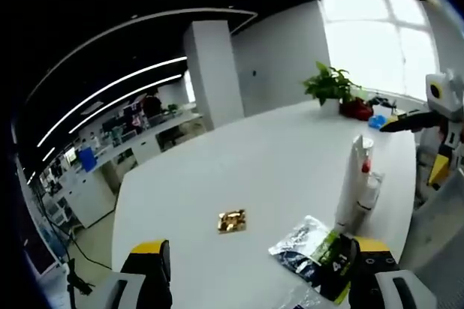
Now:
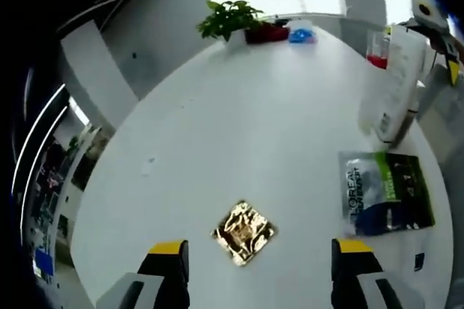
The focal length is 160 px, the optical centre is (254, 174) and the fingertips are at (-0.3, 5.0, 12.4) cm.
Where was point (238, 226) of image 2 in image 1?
[233, 217]
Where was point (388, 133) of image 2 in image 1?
[338, 216]
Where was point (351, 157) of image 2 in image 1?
[313, 222]
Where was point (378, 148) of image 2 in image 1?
[335, 226]
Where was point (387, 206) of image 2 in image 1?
[306, 260]
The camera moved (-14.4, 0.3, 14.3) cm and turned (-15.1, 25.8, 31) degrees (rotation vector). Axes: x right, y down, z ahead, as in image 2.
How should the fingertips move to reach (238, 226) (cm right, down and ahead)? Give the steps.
Match in image 1: (233, 217)
Lens distortion: small
With the camera's turn undone = (233, 217) rotated by (15.1, -25.8, -31) degrees = (174, 204)
Disparity in x = 174 - 238 = -64 px
Pixels from centre = 174 - 254 = -80 px
Depth = (focal length * move right - pixels from centre * move ahead) / disparity = (160 * (-14.4) - (-80) * 14.3) / (-64) = (-2304 - (-1144)) / (-64) = -1160 / (-64) = 18.1 cm
Right of the camera ~ -1.9 cm
Down from the camera ~ 6.2 cm
Offset = (right, down, depth) - fingertips = (-1.9, 6.2, 18.1) - (-0.3, 5.0, 12.4) = (-1.6, 1.2, 5.7) cm
Between the fingers? no
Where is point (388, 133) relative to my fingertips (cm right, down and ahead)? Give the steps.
Match in image 1: (338, 216)
Lens distortion: too large to triangulate
Estimated depth ~ 14.6 cm
Right of the camera ~ 17.2 cm
Down from the camera ~ -5.2 cm
Offset = (right, down, depth) - fingertips = (17.2, -5.2, 14.6) - (-0.3, 5.0, 12.4) = (17.5, -10.2, 2.2) cm
Between the fingers? no
